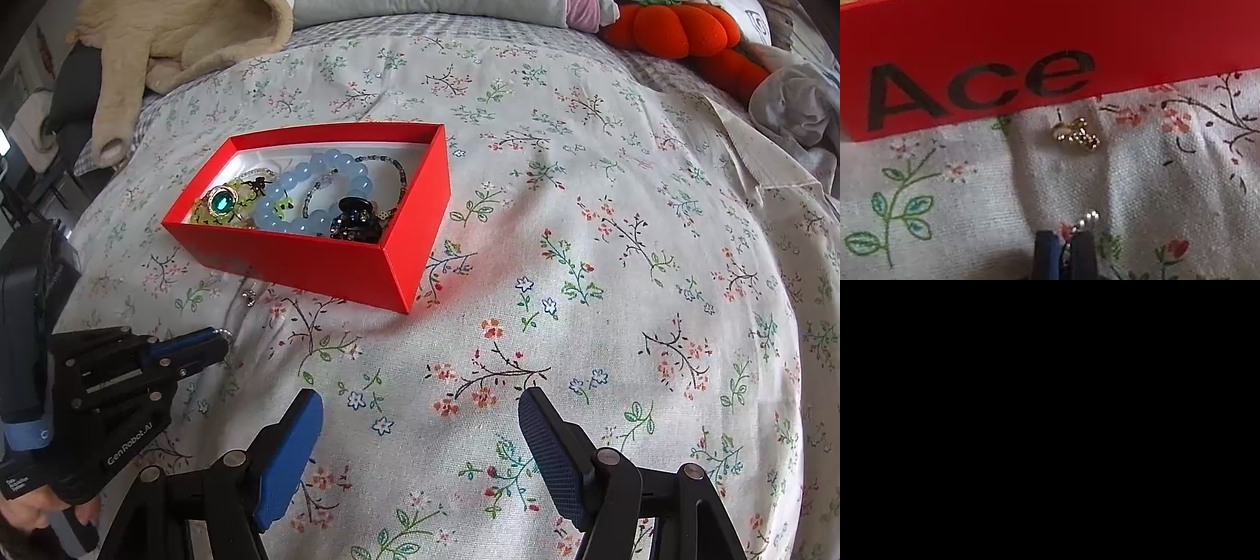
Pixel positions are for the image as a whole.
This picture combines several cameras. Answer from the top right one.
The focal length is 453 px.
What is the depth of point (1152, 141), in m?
0.138
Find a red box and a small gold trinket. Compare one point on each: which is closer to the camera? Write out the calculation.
Red box: at (1081, 23), depth ≈ 11.6 cm
Small gold trinket: at (1077, 133), depth ≈ 14.1 cm
Depths: 11.6 < 14.1
Answer: red box
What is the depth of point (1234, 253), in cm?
11.8
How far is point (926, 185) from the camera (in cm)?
12.8
